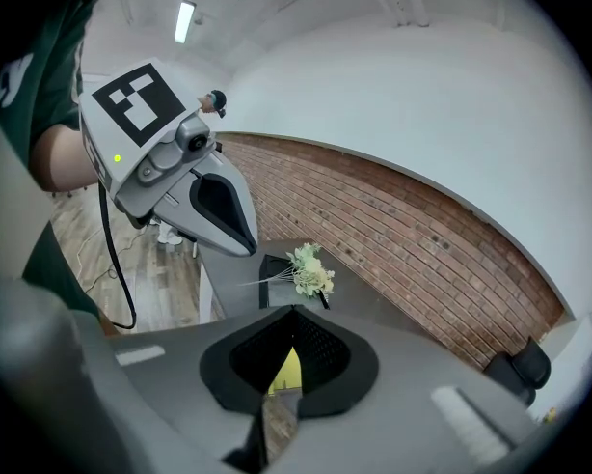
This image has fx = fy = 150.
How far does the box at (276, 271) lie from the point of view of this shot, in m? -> 0.498 m
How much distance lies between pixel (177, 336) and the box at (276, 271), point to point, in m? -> 0.458 m
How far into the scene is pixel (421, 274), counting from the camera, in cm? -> 66.1 cm
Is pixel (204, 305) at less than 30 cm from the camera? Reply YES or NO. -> NO
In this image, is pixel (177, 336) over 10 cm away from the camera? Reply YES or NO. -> NO
